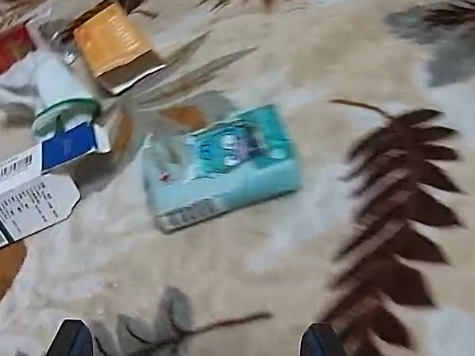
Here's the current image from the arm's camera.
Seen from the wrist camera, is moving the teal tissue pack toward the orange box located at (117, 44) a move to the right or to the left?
Left
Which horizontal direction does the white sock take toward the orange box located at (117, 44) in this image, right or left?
Right
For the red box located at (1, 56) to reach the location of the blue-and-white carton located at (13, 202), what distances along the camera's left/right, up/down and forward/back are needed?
Right 63 millimetres / down 128 millimetres / back 116 millimetres
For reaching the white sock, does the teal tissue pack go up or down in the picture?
Up
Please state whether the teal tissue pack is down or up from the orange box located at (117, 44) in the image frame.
Down
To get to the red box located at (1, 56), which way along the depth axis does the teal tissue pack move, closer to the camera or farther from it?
Farther
